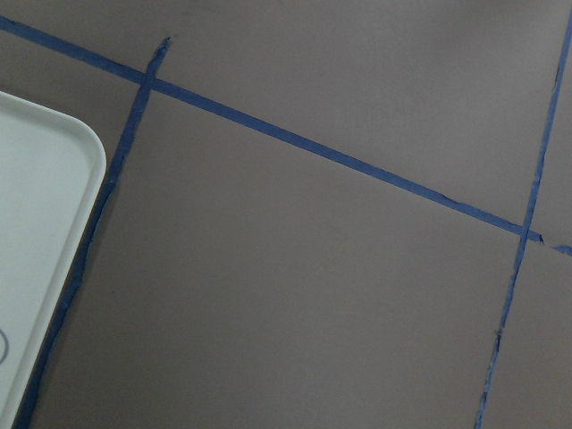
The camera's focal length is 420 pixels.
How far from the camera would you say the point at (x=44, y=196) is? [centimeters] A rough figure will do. Around 30 centimeters
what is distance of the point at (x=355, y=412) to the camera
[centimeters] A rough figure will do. Around 38 centimeters
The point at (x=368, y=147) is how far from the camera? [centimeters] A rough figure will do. Around 39 centimeters
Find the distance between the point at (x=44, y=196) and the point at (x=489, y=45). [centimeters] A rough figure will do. Around 44 centimeters
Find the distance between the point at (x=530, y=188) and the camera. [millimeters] Around 445 millimeters
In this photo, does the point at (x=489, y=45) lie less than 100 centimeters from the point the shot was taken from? Yes
